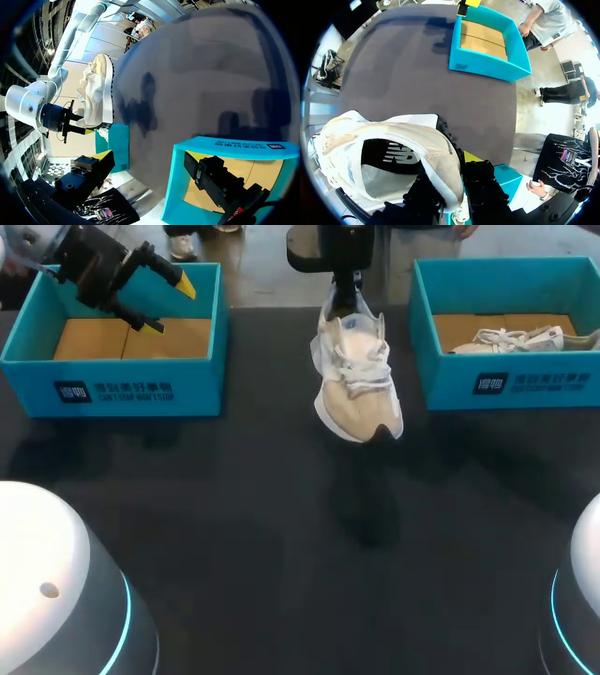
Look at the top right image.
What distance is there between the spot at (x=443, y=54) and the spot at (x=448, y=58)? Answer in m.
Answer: 0.033 meters
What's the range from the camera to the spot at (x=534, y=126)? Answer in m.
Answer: 1.477 meters
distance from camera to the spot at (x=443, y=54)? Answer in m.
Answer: 0.349 meters
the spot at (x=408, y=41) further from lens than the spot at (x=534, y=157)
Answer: no
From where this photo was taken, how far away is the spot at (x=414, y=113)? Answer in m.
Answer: 0.332 meters
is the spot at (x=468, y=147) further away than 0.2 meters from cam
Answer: yes
